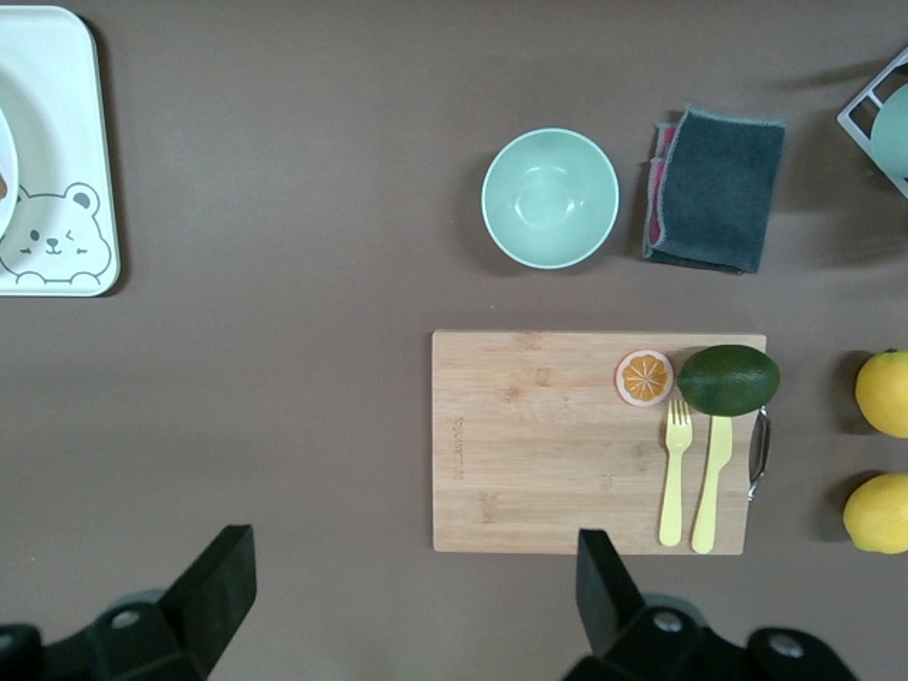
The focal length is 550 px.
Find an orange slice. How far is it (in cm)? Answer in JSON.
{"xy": [644, 376], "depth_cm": 54.2}
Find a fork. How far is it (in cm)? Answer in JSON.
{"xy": [678, 432], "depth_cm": 54.6}
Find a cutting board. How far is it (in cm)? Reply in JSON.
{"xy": [544, 457], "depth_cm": 56.6}
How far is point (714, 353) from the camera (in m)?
0.500
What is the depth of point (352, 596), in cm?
61.3
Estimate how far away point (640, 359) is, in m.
0.540
